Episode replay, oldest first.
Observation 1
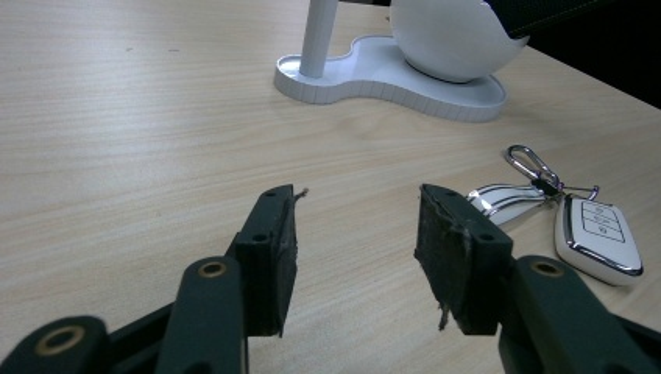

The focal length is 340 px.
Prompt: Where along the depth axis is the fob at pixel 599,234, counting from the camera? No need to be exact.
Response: ~19cm

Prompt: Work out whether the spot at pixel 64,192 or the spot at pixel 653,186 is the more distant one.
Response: the spot at pixel 653,186

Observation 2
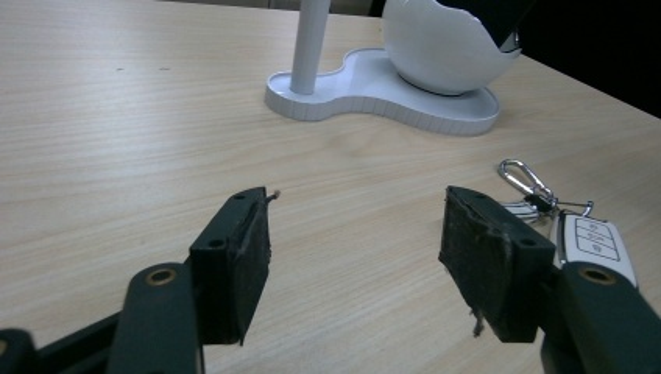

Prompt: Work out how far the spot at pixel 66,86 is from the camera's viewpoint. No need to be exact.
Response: ~23cm

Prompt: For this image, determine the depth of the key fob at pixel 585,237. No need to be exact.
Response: ~20cm

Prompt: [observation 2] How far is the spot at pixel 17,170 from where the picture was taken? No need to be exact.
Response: ~17cm

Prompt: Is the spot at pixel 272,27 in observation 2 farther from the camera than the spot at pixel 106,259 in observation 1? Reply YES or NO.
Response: YES

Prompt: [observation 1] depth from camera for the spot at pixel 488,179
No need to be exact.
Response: ~24cm

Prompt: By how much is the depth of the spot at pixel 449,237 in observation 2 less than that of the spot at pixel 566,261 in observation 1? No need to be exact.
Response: 9cm

